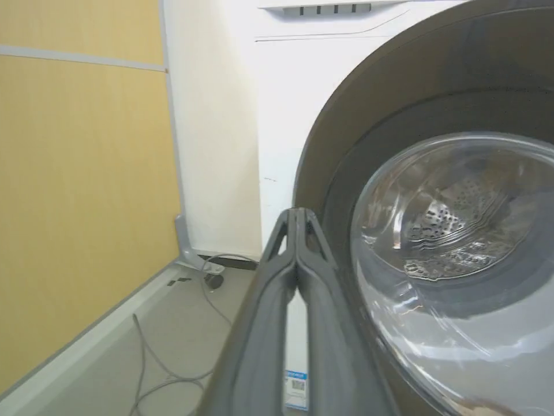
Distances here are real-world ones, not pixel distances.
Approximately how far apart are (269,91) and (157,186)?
751 mm

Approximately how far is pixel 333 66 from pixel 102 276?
859 millimetres

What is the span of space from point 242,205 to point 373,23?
84.7cm

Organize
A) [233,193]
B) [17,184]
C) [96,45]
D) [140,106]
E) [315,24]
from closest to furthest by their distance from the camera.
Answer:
[315,24] → [17,184] → [96,45] → [140,106] → [233,193]

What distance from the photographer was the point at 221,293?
1066 mm

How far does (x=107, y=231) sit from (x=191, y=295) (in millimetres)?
376

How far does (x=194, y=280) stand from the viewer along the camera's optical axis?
1.16 metres

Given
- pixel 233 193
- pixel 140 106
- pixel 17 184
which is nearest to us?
pixel 17 184

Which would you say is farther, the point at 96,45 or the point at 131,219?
the point at 131,219

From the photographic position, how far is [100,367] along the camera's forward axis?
2.626ft

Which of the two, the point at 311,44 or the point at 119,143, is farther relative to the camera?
the point at 119,143

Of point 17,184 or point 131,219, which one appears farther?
point 131,219

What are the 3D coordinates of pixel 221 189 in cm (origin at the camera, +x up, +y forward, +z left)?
(7.0, 111.3, 21.4)

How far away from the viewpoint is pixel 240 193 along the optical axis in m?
1.10

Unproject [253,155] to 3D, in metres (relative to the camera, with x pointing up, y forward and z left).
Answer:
(0.188, 1.028, 0.085)

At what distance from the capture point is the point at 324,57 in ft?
1.19

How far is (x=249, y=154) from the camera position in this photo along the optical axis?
1.03 meters

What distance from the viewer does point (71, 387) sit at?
0.75 metres

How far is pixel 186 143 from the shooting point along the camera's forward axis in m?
1.08

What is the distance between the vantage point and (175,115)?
105.4 centimetres

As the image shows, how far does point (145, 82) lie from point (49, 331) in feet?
2.42

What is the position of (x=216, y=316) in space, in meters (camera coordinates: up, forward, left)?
(-0.356, 0.957, 0.197)

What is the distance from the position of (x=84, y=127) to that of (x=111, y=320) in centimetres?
57.6
